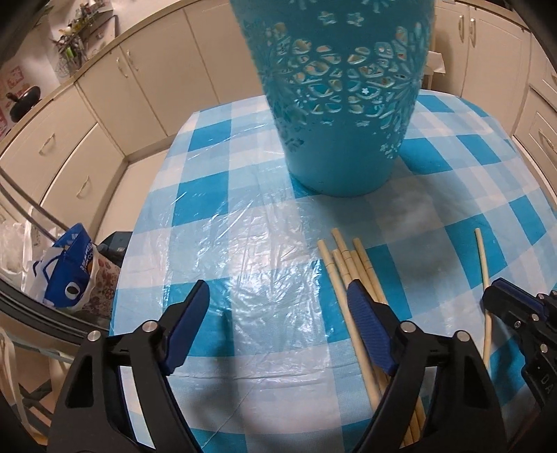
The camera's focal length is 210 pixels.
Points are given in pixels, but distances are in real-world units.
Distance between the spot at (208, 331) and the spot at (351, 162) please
149 mm

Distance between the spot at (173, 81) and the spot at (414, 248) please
1188 mm

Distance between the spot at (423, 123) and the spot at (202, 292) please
302 mm

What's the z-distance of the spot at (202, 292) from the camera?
106 mm

